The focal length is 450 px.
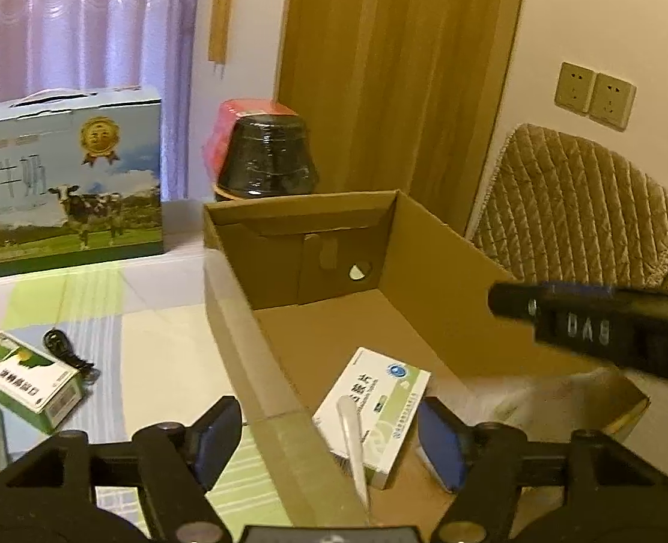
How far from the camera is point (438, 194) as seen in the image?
0.945 metres

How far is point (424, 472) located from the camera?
0.329 m

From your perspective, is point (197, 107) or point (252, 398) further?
point (197, 107)

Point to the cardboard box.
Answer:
[250,347]

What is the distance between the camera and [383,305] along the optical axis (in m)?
0.517

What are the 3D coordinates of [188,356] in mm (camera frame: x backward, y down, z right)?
(-408, 80, -139)

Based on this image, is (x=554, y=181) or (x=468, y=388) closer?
(x=468, y=388)

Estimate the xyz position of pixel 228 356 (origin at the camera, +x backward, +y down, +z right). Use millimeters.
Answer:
(-366, 71, -89)

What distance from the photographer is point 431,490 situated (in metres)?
0.316

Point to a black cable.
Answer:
[67, 350]

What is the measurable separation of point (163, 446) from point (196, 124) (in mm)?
1303

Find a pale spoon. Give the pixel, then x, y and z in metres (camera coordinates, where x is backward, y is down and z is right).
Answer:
[355, 444], at (-0.314, 0.127, 0.016)

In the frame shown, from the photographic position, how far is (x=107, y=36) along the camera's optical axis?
110.9 cm

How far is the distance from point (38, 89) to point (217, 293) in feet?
4.119

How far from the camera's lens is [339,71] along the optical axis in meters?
0.700

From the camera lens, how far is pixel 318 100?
712 mm

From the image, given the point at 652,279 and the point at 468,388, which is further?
the point at 652,279

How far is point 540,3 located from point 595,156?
35.8 centimetres

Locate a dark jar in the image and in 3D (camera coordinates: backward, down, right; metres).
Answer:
(265, 158), at (-0.497, -0.129, -0.077)

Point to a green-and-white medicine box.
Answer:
[379, 395]

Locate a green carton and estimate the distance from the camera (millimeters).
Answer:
[25, 380], 302 millimeters

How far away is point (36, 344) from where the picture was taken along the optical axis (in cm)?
38.0
